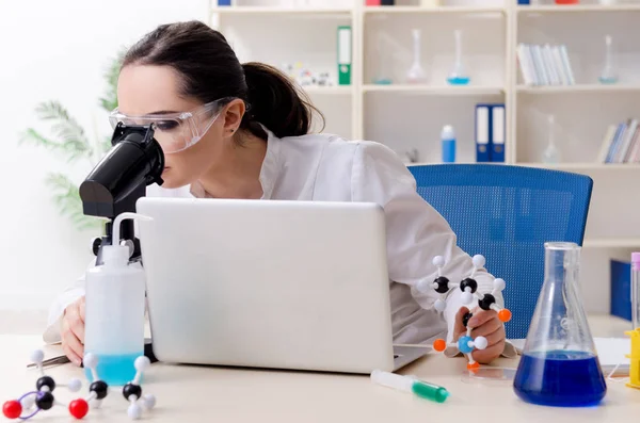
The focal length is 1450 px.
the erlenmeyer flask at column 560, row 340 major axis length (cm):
20
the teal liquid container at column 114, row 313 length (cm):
21
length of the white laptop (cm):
39
